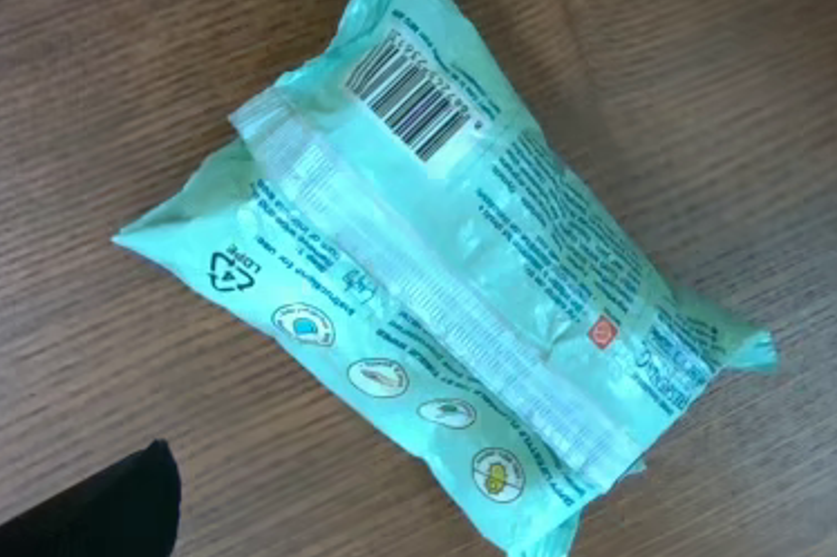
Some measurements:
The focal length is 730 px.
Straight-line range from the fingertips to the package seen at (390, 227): 2.2 inches.
